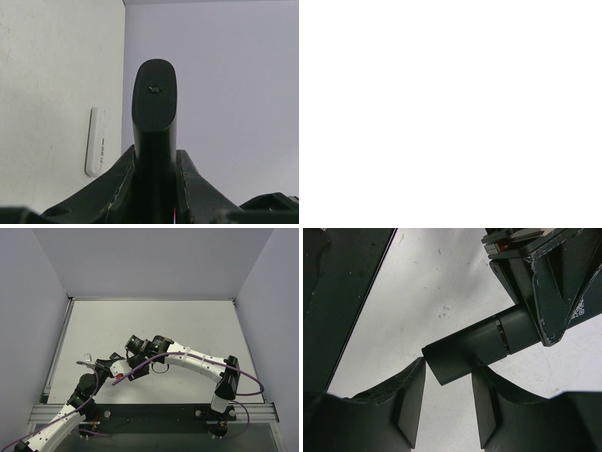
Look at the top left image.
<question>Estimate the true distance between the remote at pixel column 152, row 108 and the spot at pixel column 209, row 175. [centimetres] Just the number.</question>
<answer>79.5</answer>
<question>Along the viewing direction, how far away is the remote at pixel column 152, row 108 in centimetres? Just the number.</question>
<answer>9.3</answer>
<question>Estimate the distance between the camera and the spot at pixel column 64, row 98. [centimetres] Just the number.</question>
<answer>47.9</answer>
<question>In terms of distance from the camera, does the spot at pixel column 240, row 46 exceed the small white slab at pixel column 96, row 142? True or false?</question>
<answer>true</answer>
